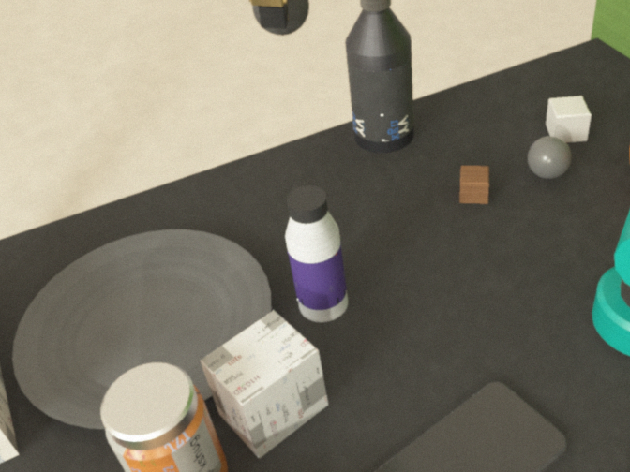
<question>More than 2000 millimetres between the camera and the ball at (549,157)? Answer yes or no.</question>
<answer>no</answer>
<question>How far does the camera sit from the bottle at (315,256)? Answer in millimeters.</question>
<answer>574 millimetres</answer>
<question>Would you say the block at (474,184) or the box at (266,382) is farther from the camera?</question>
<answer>the block</answer>
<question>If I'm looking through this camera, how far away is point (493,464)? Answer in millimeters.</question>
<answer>506 millimetres</answer>
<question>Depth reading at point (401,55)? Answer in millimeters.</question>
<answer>718 millimetres</answer>
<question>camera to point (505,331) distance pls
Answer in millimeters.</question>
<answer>597 millimetres</answer>
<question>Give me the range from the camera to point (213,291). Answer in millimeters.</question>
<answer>662 millimetres</answer>
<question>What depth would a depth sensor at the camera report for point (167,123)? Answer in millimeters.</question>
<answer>2327 millimetres</answer>
